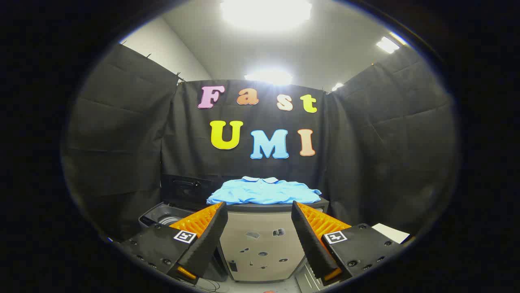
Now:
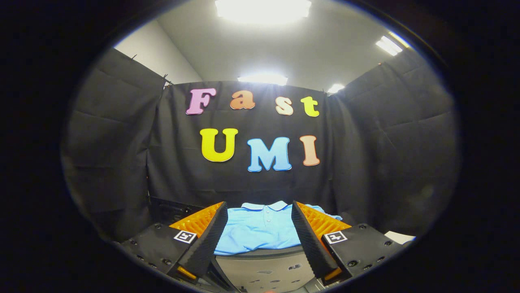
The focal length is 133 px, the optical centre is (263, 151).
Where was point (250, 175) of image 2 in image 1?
[252, 162]
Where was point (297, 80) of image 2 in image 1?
[299, 79]
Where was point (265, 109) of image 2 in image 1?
[268, 105]
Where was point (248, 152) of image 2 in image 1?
[251, 142]
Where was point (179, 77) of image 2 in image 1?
[191, 75]
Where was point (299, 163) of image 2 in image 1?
[296, 153]
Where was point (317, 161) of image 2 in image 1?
[312, 152]
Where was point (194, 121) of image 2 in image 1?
[205, 113]
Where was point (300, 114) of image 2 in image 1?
[299, 110]
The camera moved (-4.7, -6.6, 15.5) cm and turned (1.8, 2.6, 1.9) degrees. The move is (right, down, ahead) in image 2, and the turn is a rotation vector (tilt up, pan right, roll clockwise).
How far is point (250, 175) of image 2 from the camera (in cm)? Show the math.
In image 1: (252, 162)
Lens distortion: small
Corrected for the turn = (252, 162) rotated by (-1.8, -2.6, -1.9) degrees = (246, 167)
Shift in y = 167 − 175 = -8 px, too small to triangulate
Estimated depth ≈ 103.6 cm
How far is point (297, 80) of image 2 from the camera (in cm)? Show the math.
In image 1: (299, 79)
Lens distortion: too large to triangulate
Estimated depth ≈ 256.5 cm
